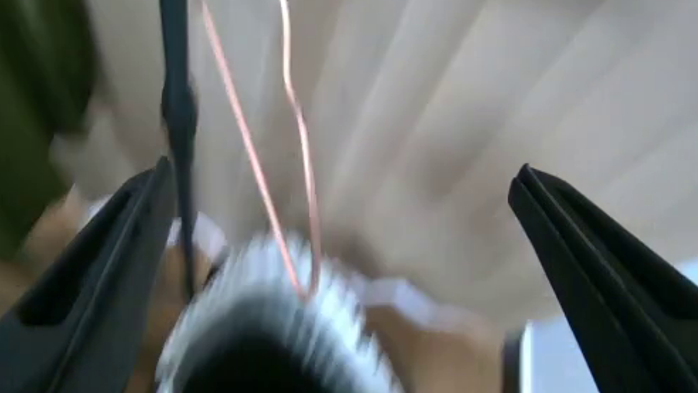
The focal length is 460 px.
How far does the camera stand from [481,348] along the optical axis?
4.121 ft

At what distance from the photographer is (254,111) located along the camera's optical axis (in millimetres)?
756

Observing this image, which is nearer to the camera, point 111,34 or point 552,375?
point 111,34

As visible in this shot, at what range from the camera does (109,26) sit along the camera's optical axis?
0.652 m

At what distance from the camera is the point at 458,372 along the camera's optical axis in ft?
3.957

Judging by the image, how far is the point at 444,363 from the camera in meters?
1.208

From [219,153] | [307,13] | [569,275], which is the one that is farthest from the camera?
[219,153]

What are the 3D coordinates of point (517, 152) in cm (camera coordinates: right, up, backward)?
(27.6, 7.3, -78.8)

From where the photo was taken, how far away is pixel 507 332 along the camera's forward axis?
1.252m

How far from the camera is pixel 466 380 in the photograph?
120.0 centimetres

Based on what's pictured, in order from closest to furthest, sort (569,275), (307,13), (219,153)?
(569,275), (307,13), (219,153)

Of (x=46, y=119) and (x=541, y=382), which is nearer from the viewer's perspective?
(x=46, y=119)

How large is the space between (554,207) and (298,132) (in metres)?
0.665

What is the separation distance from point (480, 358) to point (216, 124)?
2.996 feet

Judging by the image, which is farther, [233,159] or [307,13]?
[233,159]

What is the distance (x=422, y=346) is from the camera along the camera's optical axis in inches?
48.10

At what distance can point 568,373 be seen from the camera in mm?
1015

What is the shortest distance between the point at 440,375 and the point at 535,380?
8.70 inches

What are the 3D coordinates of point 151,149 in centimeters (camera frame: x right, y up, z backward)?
(-40.2, 9.5, -91.1)

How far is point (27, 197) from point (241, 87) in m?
0.348

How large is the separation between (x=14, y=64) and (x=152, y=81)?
244mm

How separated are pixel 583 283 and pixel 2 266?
28.76 inches

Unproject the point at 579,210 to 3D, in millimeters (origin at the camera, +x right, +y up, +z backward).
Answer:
(75, -5, -156)
